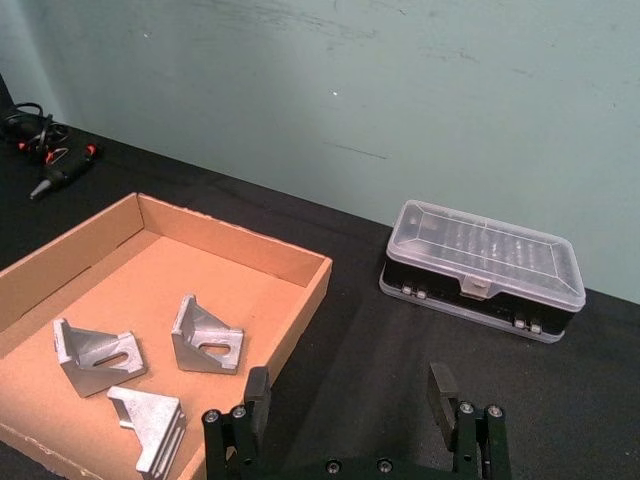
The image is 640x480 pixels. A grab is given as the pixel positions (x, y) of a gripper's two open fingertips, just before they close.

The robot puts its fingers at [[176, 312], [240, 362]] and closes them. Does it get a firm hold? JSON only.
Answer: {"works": true}

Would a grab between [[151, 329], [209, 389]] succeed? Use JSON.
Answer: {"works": false, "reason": "slips"}

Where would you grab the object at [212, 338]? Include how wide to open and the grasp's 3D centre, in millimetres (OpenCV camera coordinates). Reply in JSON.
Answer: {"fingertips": [[140, 371], [254, 321]], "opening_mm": 81, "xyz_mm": [-80, 71, 268]}

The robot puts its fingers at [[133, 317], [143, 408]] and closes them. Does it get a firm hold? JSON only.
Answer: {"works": false, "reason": "blocked"}

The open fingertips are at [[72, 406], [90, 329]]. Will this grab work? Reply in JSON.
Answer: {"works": true}

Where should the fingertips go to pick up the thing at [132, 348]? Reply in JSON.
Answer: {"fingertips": [[43, 411], [117, 318]]}

